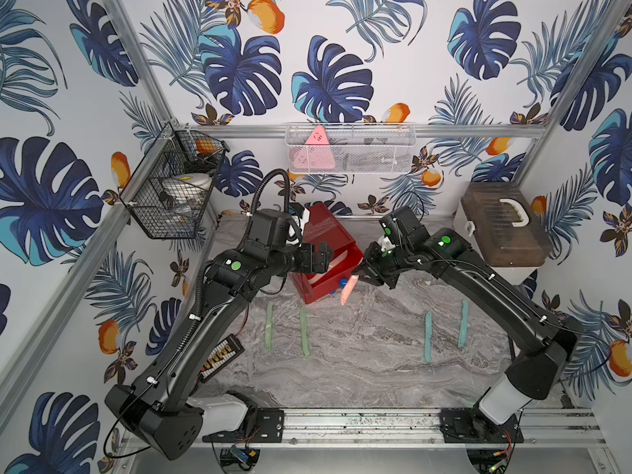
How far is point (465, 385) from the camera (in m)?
0.83
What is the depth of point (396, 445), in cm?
74.7
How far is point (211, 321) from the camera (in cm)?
43.2
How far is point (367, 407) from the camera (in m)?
0.79
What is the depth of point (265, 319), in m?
0.95
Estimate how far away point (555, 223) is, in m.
0.93
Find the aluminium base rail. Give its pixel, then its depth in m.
(303, 428), 0.772 m
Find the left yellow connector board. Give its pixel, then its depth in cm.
(237, 348), 87.6 cm
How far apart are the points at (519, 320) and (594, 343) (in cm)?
53.1
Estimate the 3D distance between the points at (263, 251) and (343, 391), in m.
0.52
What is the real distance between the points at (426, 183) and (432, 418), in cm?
80.5
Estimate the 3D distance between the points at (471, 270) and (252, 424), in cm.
59.2
